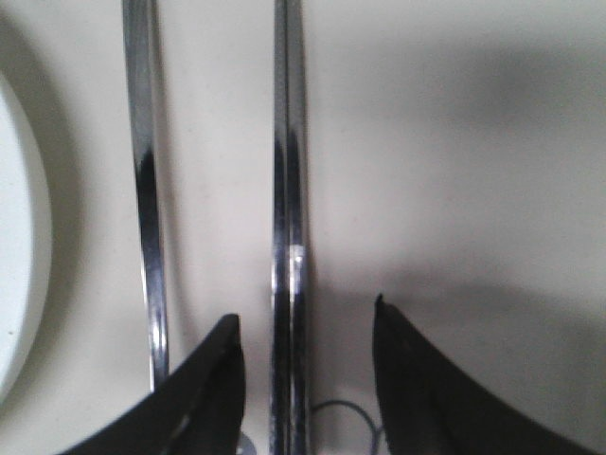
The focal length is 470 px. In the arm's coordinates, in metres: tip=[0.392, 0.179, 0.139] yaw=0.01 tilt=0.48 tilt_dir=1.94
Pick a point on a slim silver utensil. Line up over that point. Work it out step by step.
Slim silver utensil: at (289, 428)
Where the gripper would land: (325, 330)
Gap right in the picture ≈ -0.011 m
Gap up in the picture ≈ -0.029 m
Picture right, in the arm's axes = (cos(yaw), sin(yaw)) = (cos(0.01), sin(0.01)) = (1.000, 0.010)
Picture up, in the arm's axes = (-sin(yaw), cos(yaw)) = (-0.010, 1.000)
Move = gap right · picture right + gap up · picture up = -0.011 · (1.000, 0.010) + (-0.029) · (-0.010, 1.000) = (-0.011, -0.029) m
Goal = tip + move = (0.392, 0.179) + (-0.011, -0.029) = (0.381, 0.150) m
Distance to move = √((-0.011)² + (-0.029)²) = 0.031 m
Lined up before the move (within 0.02 m)? 0.031 ≥ 0.02, so no
